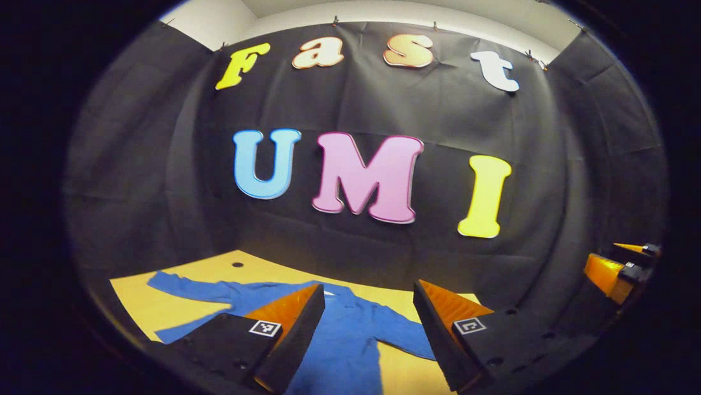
Give me the range from the camera to the spot at 525,284. Report lengths in inches. Digits only. 20.4
Give me the range from the camera to the spot at 363,130. Report lengths in inches. Digits only. 26.2
Give me the range from the camera to the spot at 516,303. Report lengths in inches. Digits only. 20.9
Give me the range from the camera to the spot at 424,251. Report lengths in inches. Digits only. 26.6
